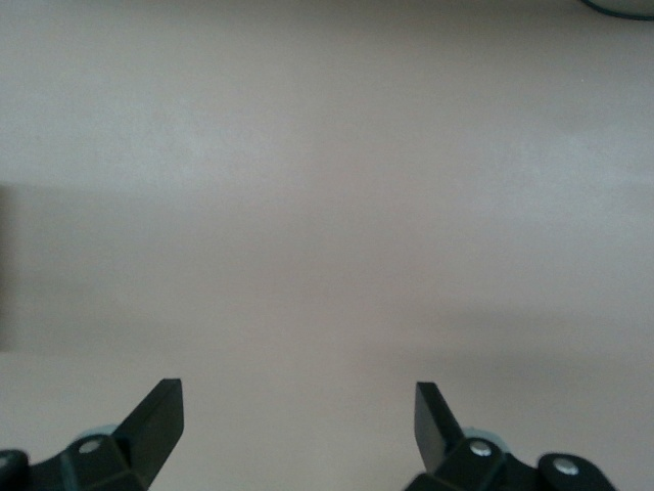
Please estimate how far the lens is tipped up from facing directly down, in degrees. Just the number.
5
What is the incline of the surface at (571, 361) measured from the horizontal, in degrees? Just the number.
0
